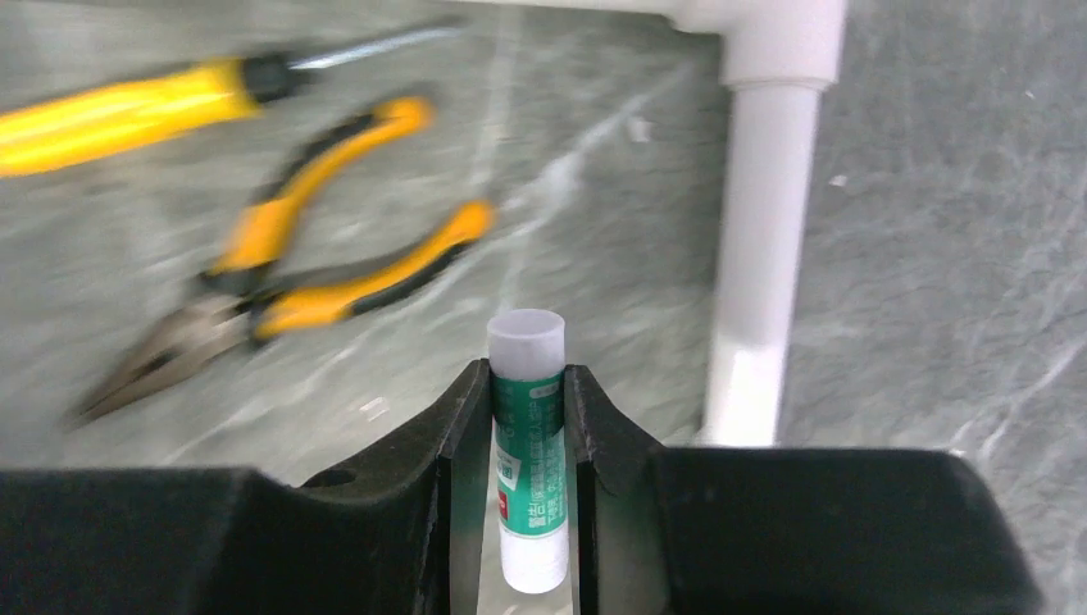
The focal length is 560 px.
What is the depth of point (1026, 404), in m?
0.234
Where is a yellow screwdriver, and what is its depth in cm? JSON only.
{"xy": [130, 114], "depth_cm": 16.3}
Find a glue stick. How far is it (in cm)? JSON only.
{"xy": [526, 332], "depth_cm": 13.4}
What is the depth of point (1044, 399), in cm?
23.4
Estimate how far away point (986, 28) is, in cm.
19.4
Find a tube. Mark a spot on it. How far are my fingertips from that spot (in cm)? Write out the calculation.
Where the fingertips would meet: at (532, 375), depth ≈ 14.9 cm
Tube: at (776, 115), depth ≈ 16.9 cm
Forward = object depth − fingertip depth = 16.9 − 14.9 = 2.0 cm
Right of the fingertips ≈ 7.4 cm
Down from the fingertips ≈ -7.6 cm
Distance = √(forward² + right² + down²) = √(2.0² + 7.4² + (-7.6)²) = 10.8 cm
